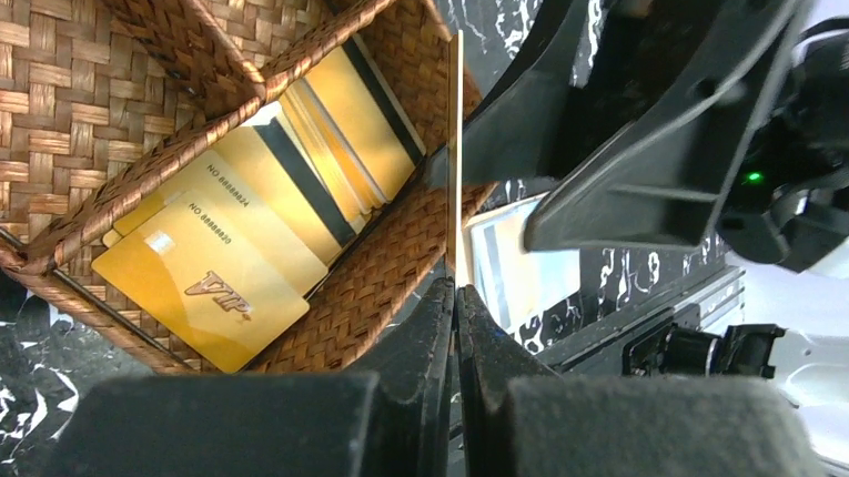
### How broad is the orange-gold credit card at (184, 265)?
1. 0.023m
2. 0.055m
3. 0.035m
2

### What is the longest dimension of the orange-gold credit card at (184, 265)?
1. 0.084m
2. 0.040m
1

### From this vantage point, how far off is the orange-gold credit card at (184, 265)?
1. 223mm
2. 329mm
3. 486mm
1

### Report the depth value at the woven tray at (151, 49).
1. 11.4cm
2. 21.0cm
2

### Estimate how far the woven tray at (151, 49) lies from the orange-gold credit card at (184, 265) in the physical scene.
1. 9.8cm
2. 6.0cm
1

